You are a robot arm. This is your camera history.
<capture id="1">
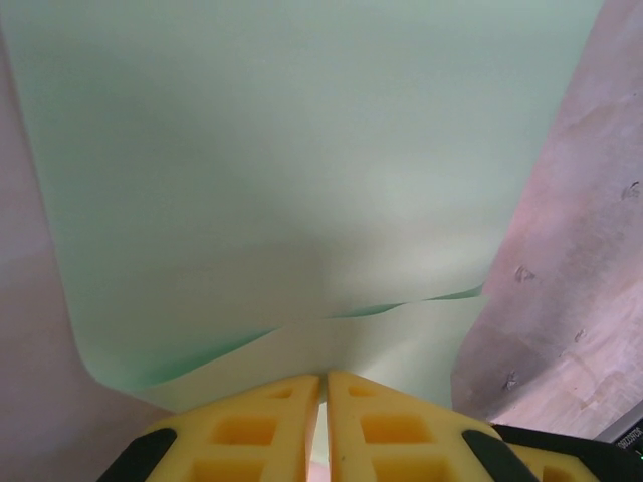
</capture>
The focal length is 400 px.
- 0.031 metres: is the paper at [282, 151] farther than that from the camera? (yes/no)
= yes
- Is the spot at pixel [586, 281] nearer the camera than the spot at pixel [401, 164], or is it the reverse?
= spot at pixel [401, 164]
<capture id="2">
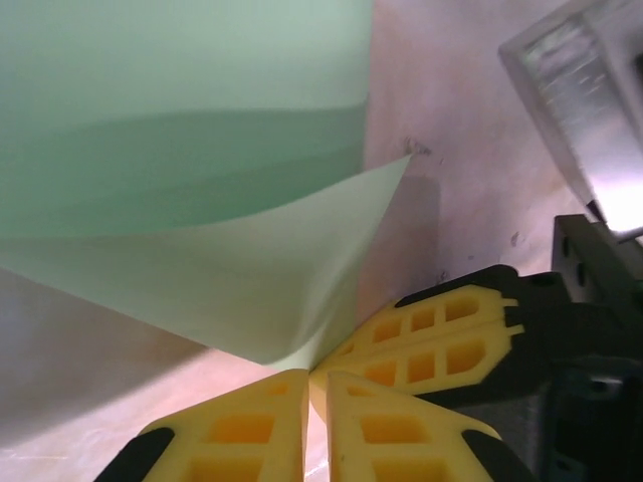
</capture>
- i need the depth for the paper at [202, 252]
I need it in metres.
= 0.092
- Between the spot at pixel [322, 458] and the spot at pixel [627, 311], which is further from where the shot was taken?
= spot at pixel [322, 458]
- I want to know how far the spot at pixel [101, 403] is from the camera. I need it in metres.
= 0.092
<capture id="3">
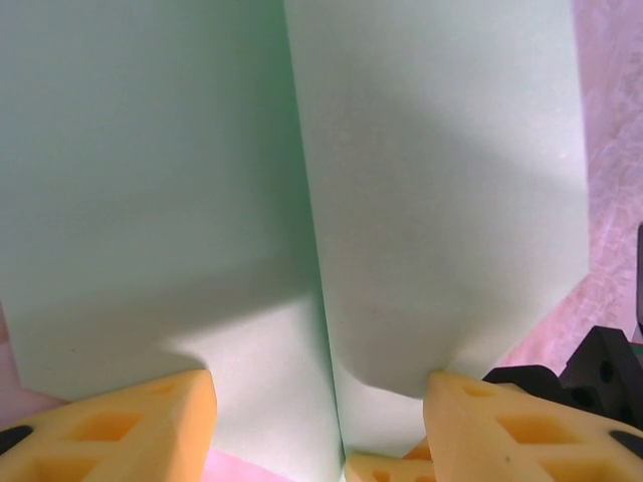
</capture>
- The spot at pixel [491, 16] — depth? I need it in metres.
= 0.072
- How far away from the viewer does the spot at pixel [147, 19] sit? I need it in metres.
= 0.064
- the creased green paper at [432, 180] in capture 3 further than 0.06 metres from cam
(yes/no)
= yes
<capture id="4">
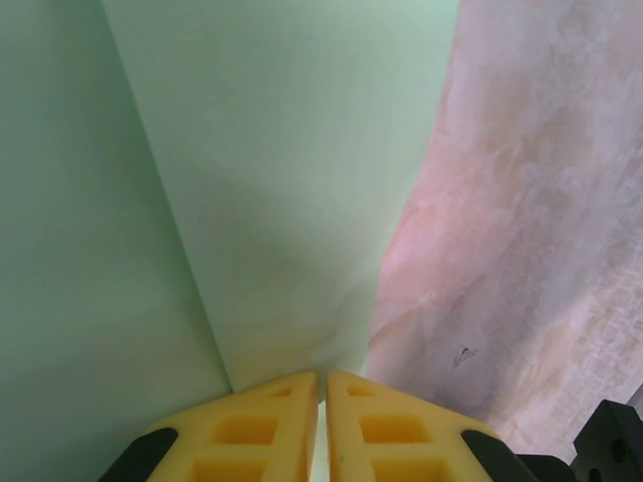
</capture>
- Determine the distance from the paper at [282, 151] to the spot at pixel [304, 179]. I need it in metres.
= 0.007
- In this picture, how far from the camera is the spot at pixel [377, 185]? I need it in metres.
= 0.085
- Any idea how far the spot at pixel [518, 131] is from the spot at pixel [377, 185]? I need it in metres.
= 0.059
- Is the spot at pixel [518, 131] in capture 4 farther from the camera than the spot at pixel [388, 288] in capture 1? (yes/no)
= yes
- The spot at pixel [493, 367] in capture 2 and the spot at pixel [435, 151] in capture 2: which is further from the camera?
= spot at pixel [435, 151] in capture 2
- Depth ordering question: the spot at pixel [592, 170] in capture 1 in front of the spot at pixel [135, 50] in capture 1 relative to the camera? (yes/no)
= no
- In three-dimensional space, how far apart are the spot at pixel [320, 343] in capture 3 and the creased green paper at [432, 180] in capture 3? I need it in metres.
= 0.053
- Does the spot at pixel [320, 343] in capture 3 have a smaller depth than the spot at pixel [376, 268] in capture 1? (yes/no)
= no
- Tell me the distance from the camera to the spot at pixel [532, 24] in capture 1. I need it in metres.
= 0.076
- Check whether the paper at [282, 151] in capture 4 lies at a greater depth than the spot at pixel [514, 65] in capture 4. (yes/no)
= no
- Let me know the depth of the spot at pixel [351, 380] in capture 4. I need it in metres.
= 0.083
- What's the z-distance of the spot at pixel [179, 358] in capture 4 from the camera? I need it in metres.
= 0.069
